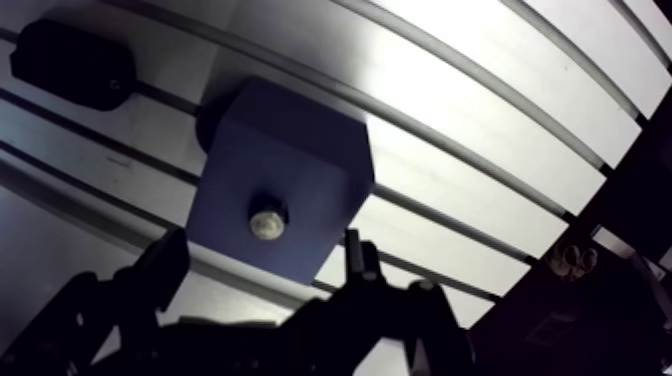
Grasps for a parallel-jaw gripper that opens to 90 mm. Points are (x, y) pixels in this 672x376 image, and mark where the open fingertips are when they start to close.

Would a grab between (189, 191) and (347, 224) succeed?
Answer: Yes

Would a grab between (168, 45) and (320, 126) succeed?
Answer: No

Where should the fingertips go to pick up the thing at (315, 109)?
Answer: [[197, 156], [352, 221]]

